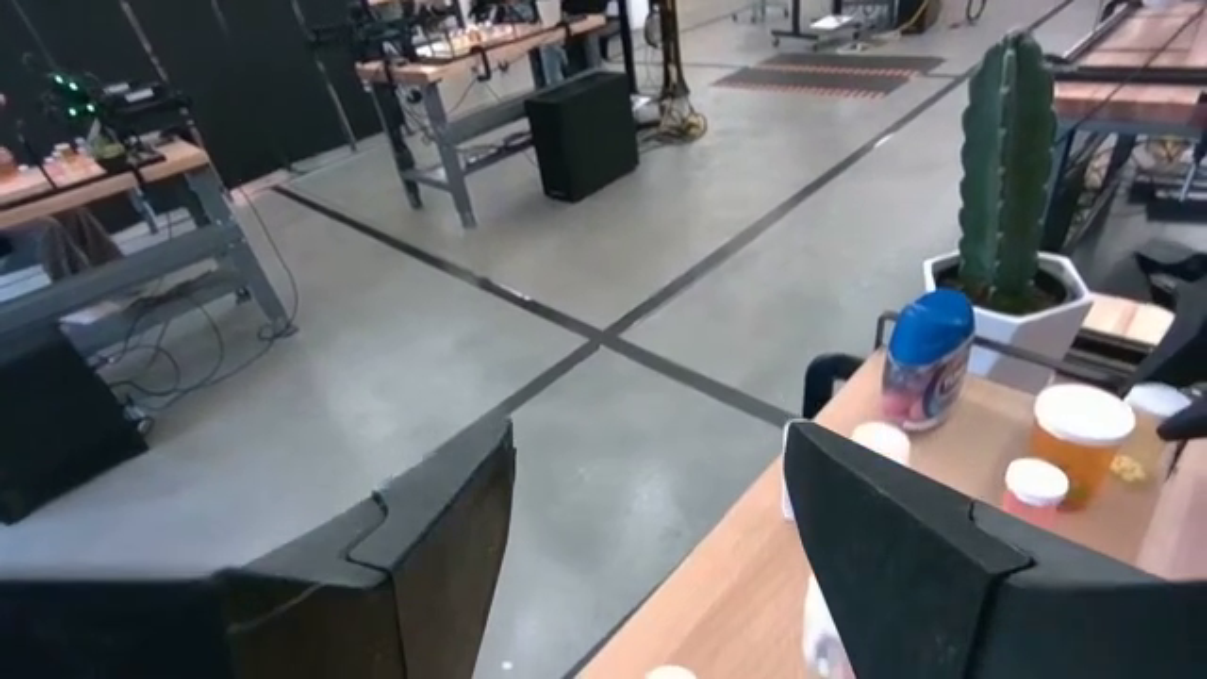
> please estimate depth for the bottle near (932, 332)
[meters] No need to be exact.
approx. 0.39 meters
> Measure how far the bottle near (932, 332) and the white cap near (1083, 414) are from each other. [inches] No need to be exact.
approx. 4 inches
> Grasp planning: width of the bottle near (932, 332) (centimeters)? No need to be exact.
approx. 5 centimeters
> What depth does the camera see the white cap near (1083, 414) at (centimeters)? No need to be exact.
approx. 34 centimeters
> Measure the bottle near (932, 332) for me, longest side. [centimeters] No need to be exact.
approx. 10 centimeters
